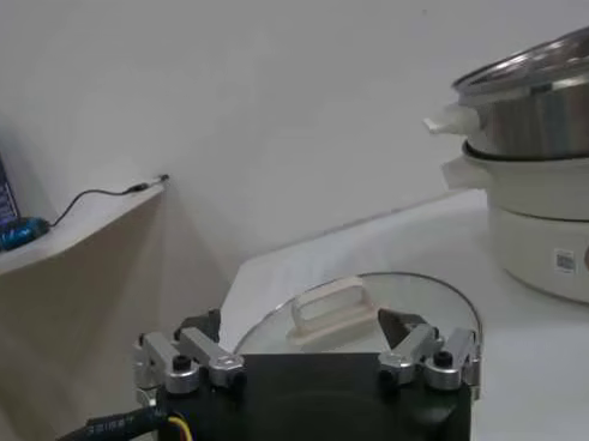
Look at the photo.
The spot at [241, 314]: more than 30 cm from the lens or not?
yes
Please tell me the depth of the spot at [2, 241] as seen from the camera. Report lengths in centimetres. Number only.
53.8
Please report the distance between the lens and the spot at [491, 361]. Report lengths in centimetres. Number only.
34.7
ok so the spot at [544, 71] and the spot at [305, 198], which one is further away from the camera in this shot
spot at [305, 198]
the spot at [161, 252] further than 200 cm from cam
no
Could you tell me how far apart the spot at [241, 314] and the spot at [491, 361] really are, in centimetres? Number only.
34.4
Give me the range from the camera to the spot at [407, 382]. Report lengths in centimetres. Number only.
15.9
